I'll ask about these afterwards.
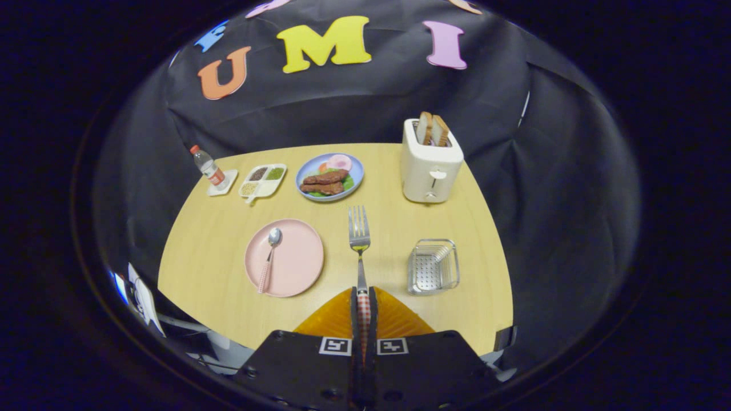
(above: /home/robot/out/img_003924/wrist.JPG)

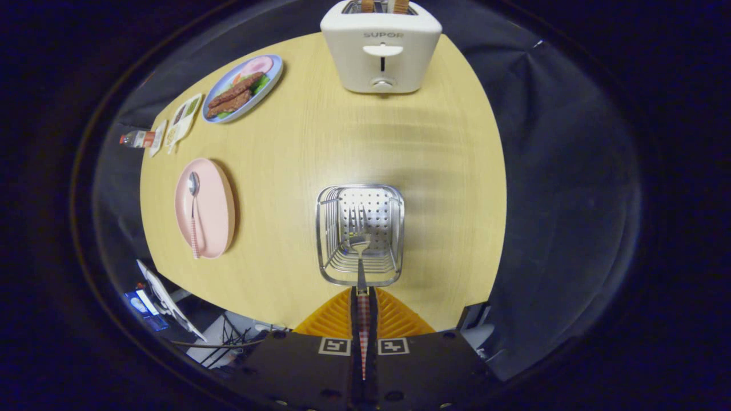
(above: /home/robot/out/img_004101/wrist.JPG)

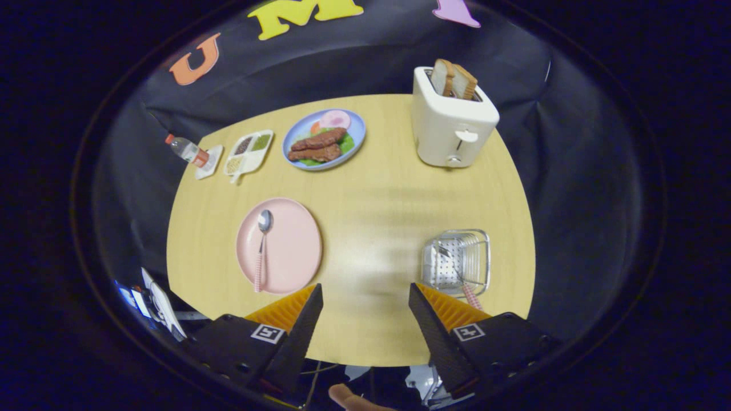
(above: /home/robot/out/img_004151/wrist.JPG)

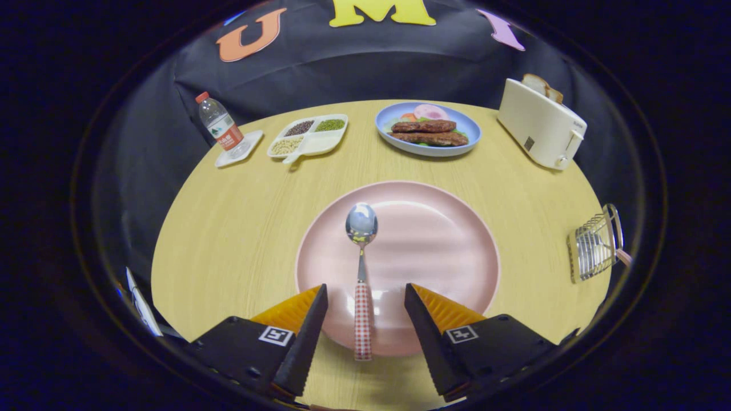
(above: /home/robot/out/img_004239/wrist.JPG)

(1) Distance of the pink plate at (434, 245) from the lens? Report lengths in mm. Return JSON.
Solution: {"value_mm": 186}
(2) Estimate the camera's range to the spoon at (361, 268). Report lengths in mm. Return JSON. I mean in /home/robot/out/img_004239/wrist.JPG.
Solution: {"value_mm": 175}
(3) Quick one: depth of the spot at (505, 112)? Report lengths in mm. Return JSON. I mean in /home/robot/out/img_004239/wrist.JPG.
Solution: {"value_mm": 294}
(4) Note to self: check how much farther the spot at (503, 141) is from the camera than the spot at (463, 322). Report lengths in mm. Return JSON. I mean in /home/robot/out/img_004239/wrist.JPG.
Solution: {"value_mm": 232}
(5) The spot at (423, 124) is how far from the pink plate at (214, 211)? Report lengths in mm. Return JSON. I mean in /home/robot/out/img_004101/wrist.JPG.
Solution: {"value_mm": 407}
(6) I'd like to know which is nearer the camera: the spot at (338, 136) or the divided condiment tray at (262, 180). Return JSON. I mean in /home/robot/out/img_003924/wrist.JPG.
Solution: {"value": "divided condiment tray at (262, 180)"}
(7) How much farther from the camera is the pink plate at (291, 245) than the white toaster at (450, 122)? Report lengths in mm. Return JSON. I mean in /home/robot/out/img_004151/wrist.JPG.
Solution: {"value_mm": 99}
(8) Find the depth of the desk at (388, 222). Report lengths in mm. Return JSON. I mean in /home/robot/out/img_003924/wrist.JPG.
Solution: {"value_mm": 448}
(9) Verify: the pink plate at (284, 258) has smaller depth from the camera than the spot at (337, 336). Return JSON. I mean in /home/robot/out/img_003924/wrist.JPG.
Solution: {"value": false}
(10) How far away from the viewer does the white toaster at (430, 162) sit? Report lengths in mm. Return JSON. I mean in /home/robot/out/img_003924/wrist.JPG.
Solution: {"value_mm": 362}
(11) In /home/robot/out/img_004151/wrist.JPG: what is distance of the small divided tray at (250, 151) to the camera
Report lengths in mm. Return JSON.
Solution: {"value_mm": 412}
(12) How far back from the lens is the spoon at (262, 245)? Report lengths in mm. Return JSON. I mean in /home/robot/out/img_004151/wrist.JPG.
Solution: {"value_mm": 330}
